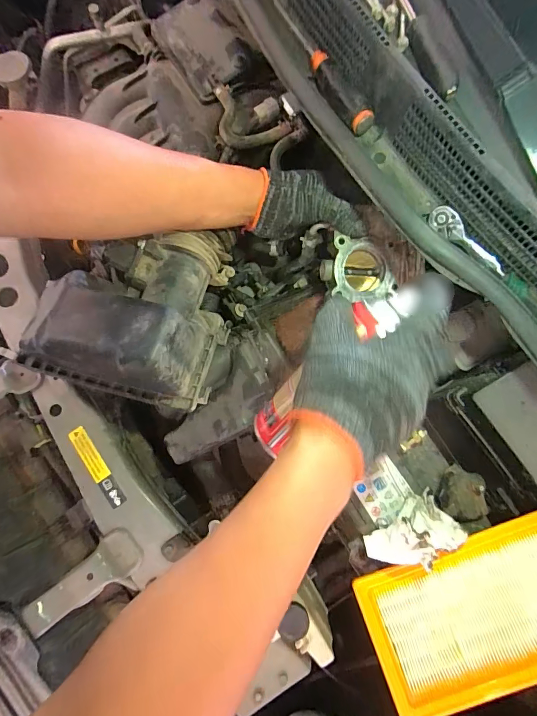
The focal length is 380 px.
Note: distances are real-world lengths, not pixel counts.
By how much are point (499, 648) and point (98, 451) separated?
1.529ft

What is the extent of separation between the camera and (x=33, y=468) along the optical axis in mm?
535

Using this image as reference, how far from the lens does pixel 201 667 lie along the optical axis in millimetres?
207

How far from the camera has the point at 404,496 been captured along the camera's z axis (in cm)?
41.9

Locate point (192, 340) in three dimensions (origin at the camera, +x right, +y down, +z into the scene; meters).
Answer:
(-0.082, -0.019, 0.409)

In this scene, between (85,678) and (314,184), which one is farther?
(314,184)

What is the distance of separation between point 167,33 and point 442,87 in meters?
0.377

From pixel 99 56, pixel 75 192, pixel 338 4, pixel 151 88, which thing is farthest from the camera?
pixel 99 56

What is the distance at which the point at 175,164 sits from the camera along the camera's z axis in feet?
1.179

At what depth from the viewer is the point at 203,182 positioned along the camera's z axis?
37.1 cm

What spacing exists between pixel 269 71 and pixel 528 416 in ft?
1.749

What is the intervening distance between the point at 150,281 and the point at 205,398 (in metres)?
0.141

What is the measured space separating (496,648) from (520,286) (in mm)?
333

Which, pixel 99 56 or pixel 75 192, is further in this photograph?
pixel 99 56

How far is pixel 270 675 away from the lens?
44.6 cm

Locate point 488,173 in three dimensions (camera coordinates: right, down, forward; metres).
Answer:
(0.196, -0.164, 0.338)

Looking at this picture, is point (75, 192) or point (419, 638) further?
point (419, 638)

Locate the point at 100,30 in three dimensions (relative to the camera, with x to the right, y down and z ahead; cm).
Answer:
(-25.6, -50.1, 58.0)

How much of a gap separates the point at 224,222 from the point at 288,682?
0.525m

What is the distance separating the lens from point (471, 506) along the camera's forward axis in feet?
1.357

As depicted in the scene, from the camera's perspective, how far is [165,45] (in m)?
0.505

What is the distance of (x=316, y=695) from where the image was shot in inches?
21.55

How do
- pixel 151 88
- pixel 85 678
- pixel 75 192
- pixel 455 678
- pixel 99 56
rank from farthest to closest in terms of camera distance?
pixel 99 56 → pixel 151 88 → pixel 455 678 → pixel 75 192 → pixel 85 678
